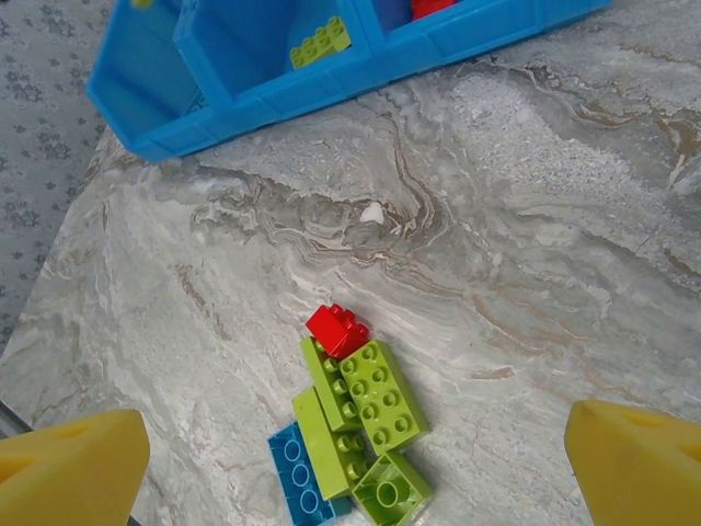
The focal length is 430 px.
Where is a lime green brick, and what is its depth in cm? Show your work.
Location: (392, 416)
Endpoints: (358, 351), (405, 445)
Apparent size = √((405 - 358)² + (445 - 351)²) = 105 px
Real size ≈ 6.3 cm
Depth = focal length · real size / apparent size = 430 · 6.3 / 105 = 25.8 cm
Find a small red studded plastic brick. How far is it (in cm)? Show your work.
Location: (334, 328)
Endpoints: (321, 306), (354, 350)
Apparent size = √((354 - 321)² + (350 - 306)²) = 55 px
Real size ≈ 3.7 cm
Depth = focal length · real size / apparent size = 430 · 3.7 / 55 = 28.9 cm
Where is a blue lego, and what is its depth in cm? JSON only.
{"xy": [308, 509], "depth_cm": 25.9}
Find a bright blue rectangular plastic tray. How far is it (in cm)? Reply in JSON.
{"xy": [203, 88], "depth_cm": 37.8}
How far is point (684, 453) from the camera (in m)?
0.068
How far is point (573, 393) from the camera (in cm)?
22.6
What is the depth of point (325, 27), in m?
0.421
